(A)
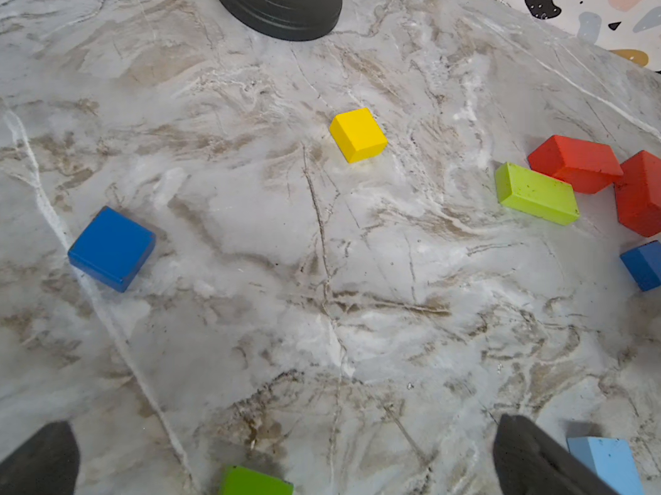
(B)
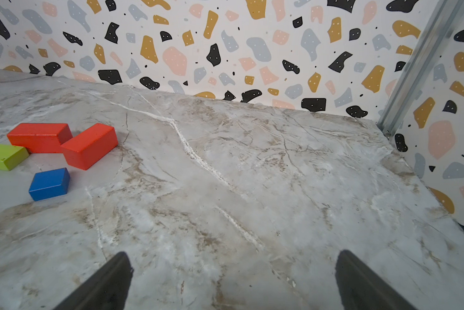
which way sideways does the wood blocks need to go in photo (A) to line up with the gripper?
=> Left.
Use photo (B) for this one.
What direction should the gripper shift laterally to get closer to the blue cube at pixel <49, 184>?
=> Left.
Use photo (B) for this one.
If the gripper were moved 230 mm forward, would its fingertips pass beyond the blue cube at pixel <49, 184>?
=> Yes.
